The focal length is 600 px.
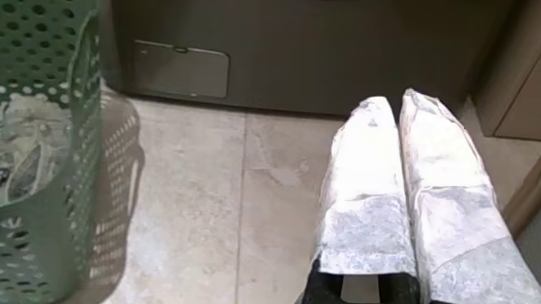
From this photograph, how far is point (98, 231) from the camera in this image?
3.170 ft

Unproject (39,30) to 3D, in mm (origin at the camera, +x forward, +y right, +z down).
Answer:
(928, -338, -181)

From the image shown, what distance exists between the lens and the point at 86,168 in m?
0.81

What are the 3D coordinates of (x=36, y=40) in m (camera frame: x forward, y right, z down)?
(0.941, -0.347, -0.168)

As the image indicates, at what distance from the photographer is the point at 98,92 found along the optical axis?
876 millimetres

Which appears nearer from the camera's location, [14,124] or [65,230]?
[65,230]

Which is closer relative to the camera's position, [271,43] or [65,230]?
[65,230]

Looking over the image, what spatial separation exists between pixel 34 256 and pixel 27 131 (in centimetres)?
28.2

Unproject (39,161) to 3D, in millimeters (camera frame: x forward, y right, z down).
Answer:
(903, -327, 13)

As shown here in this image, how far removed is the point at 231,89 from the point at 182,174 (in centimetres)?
17.4

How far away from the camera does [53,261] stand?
76.7 centimetres

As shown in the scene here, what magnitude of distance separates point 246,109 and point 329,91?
165 mm

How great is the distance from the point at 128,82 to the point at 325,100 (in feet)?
1.15

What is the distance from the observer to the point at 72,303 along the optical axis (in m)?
0.89

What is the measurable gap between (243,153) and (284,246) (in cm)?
19.8

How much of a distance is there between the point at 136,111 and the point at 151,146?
0.08 meters

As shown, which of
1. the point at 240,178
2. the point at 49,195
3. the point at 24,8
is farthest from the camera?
the point at 240,178

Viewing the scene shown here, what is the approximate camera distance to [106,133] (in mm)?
1084

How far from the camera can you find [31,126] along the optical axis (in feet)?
3.13

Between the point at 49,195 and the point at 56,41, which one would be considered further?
the point at 56,41

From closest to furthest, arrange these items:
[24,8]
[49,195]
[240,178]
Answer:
[49,195] → [24,8] → [240,178]

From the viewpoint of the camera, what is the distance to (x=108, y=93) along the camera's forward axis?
3.725ft

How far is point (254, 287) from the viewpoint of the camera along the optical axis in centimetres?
92.7
